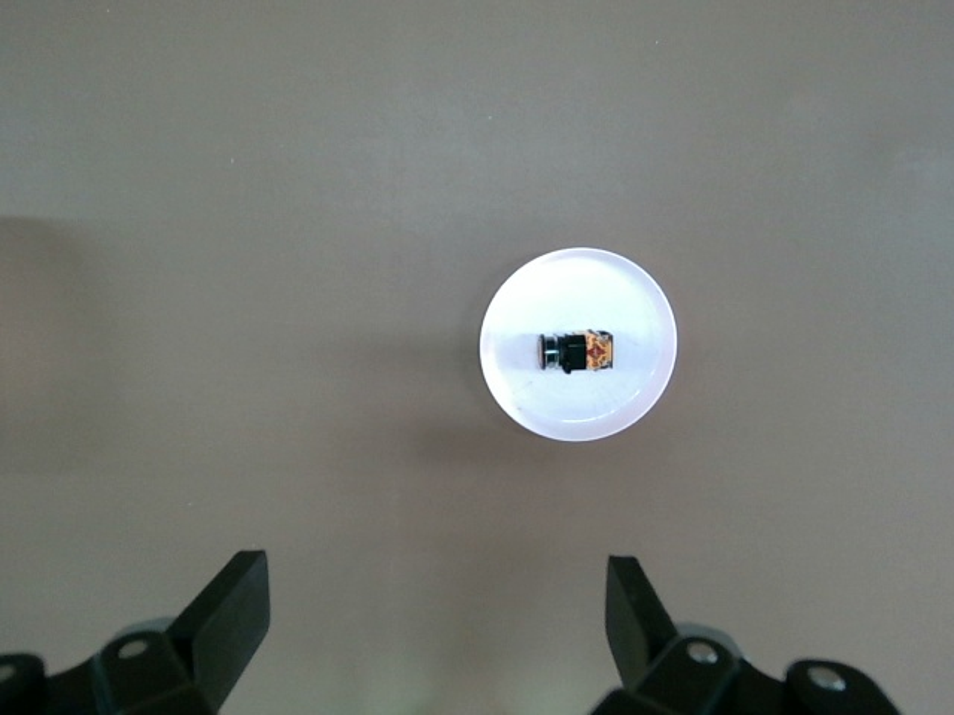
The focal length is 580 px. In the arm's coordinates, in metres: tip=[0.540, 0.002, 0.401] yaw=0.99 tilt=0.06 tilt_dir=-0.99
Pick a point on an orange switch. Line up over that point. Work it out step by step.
Orange switch: at (577, 352)
Going straight down, the gripper lands at: (475, 350)
Offset right in the image ≈ 0.094 m
Offset up in the image ≈ 0.002 m
Image right, in the arm's axes = (cos(yaw), sin(yaw)) = (cos(0.99), sin(0.99)) = (0.549, 0.836)
Image up, in the arm's axes = (-sin(yaw), cos(yaw)) = (-0.836, 0.549)
Move = offset right * image right + offset up * image up = 0.094 * (0.549, 0.836) + 0.002 * (-0.836, 0.549) = (0.050, 0.080) m
New position = tip + move = (0.540, 0.002) + (0.050, 0.080) = (0.590, 0.082) m
Length of the move = sqrt(0.050^2 + 0.080^2) = 0.094 m
Lined up already (within 0.02 m)? 0.094 >= 0.02, so no
